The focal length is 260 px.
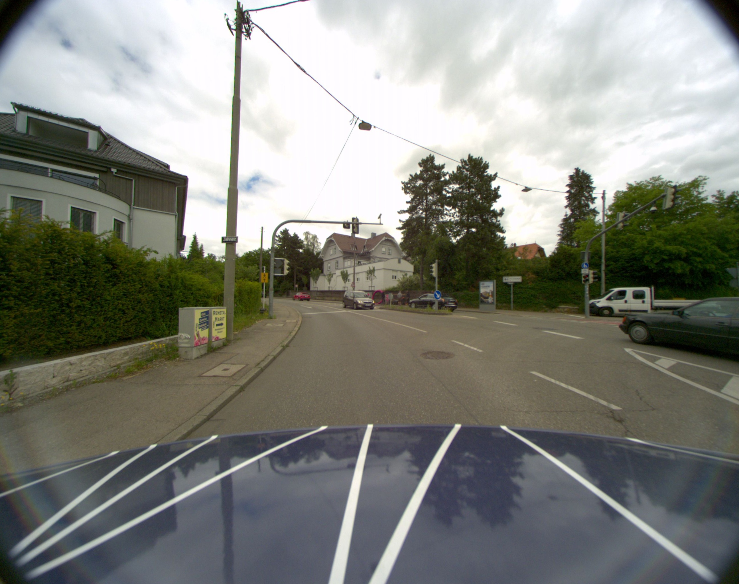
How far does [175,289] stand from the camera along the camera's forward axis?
715 cm

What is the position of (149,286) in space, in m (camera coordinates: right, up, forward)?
(-5.29, 0.20, 6.19)

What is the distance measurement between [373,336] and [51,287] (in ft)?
25.4

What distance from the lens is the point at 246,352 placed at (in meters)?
6.96

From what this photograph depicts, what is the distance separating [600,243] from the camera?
22.3 metres

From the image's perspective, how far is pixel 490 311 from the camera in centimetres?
2095

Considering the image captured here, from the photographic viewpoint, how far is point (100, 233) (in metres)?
15.6

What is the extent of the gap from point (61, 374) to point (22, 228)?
222cm

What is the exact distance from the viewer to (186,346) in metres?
5.54

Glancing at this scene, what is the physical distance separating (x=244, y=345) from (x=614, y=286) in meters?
26.9

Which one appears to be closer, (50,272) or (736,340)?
(50,272)

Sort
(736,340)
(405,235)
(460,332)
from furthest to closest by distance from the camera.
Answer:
1. (405,235)
2. (460,332)
3. (736,340)

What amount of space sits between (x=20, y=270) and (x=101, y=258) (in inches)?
48.3

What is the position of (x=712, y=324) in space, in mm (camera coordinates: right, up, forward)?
(7498, -642, 5693)

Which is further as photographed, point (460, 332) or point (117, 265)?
point (460, 332)

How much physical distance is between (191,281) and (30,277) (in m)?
4.33

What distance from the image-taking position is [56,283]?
4.27 m

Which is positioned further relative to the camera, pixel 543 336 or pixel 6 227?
pixel 543 336

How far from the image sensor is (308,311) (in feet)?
69.2

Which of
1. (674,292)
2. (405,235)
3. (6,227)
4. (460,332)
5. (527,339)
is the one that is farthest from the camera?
(405,235)

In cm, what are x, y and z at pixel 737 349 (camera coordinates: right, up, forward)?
(730, -109, 517)

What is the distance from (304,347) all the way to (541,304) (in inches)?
906

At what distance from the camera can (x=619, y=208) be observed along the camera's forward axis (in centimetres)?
2280
